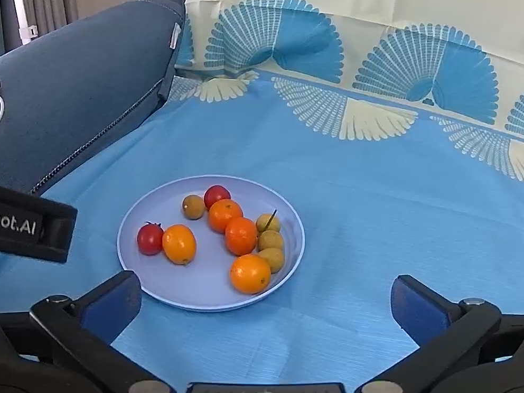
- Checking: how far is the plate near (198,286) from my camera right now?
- 36.9 centimetres
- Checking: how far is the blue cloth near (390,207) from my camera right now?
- 47.8 centimetres
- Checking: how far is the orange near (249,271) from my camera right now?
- 35.5 centimetres
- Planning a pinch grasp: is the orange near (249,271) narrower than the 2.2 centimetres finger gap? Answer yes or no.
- no
